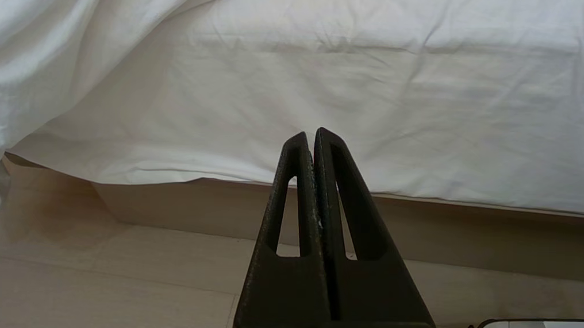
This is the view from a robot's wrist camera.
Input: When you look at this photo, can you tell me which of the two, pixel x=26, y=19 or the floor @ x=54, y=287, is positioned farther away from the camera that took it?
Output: It would be the floor @ x=54, y=287.
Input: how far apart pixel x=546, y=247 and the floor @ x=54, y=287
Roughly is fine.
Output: I'd say 101 cm.
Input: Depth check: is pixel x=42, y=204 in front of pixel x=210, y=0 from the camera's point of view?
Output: no
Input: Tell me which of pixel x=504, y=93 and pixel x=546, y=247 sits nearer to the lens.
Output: Pixel x=504, y=93 is closest.
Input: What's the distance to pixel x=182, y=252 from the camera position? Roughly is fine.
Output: Pixel x=182, y=252 sits about 87 cm away.
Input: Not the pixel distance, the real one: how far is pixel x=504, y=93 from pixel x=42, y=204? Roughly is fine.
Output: Close to 107 cm.
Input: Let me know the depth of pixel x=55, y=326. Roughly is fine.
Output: 78 cm.
